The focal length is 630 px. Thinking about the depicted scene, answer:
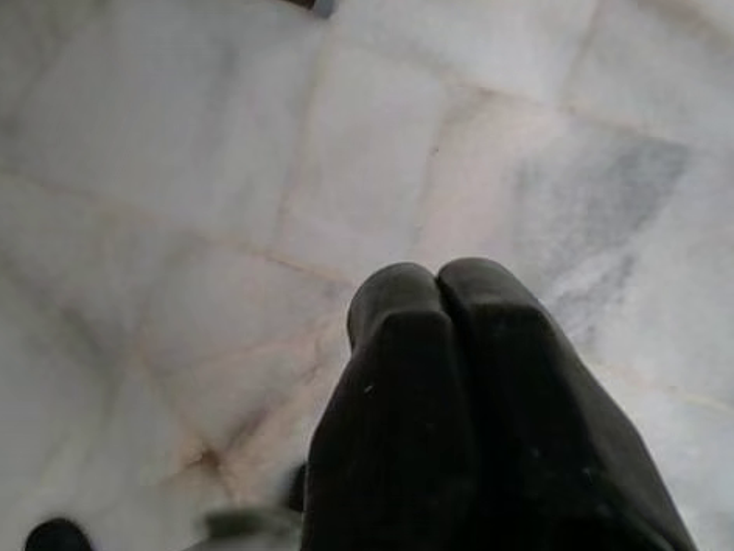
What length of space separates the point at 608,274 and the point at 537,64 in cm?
24.0

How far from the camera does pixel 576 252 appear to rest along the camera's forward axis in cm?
65.3

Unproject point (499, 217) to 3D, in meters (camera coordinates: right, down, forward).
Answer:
(0.139, -0.060, 0.660)

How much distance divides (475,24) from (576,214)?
9.44 inches

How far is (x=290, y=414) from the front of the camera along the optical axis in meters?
0.648

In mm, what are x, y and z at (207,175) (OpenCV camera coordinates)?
(-179, -111, 690)

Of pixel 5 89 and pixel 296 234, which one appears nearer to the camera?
pixel 296 234

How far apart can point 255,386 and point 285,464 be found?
85 millimetres

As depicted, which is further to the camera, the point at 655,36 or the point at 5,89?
the point at 5,89

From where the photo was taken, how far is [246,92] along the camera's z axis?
0.701 meters

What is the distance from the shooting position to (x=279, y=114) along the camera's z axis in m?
0.692

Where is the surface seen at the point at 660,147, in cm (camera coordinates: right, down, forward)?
(30.9, -13.5, 66.5)

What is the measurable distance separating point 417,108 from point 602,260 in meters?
0.253

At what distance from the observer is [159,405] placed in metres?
0.656

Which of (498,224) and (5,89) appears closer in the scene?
(498,224)

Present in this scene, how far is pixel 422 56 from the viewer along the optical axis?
69.0 cm

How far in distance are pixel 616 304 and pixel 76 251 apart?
0.588 m

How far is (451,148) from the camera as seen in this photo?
0.672 meters

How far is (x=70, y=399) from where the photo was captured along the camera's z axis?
66.4 cm

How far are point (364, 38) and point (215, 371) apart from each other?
404mm

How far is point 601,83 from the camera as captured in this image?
677 millimetres
